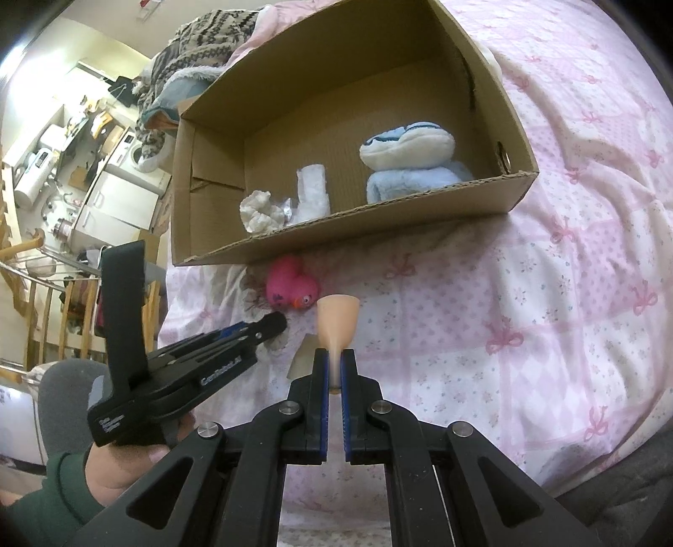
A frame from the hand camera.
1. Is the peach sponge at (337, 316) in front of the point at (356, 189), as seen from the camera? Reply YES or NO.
YES
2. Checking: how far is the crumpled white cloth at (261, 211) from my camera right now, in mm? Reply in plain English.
The camera sees the crumpled white cloth at (261, 211) at a depth of 225 mm.
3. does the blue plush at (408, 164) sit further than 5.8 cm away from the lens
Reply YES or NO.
YES
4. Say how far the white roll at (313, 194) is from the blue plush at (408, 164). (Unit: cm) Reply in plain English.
Measured in 3D, the distance from the white roll at (313, 194) to the blue plush at (408, 164) is 10.7 cm.
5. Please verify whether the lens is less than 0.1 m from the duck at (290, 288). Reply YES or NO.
NO
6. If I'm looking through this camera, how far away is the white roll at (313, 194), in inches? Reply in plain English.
The white roll at (313, 194) lies at roughly 8.7 in from the camera.
